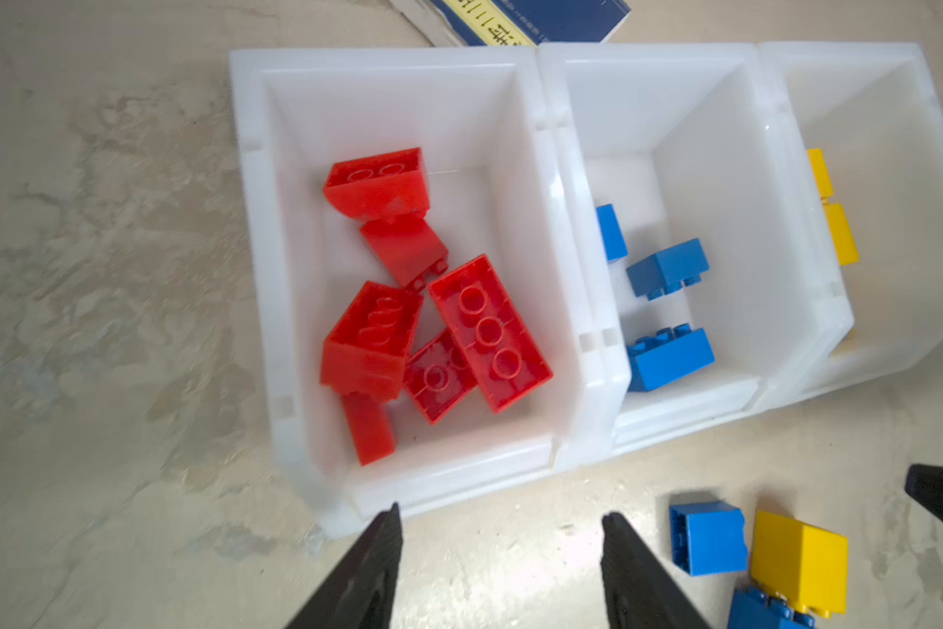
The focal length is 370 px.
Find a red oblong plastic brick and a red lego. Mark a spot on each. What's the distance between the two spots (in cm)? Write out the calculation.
Red oblong plastic brick: at (375, 188), depth ≈ 17.7 cm
Red lego: at (471, 299), depth ≈ 18.0 cm
Offset across the image ≈ 6.6 cm
Depth offset = 18.0 − 17.7 = 0.3 cm
Distance = √(offset across the image² + depth offset²) = √(6.6² + 0.3²) = 6.6 cm
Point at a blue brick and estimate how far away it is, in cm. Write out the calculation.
Position in the image: (708, 523)
Opposite edges: (671, 541), (744, 535)
Apparent span = √((744 − 671)² + (541 − 535)²) = 73 px
Real span ≈ 4.1 cm
Distance = focal length × real span ÷ apparent span = 370 × 4.1 ÷ 73 = 20.8 cm
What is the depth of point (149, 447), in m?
0.180
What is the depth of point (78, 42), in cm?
20.0
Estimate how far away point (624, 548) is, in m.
0.078
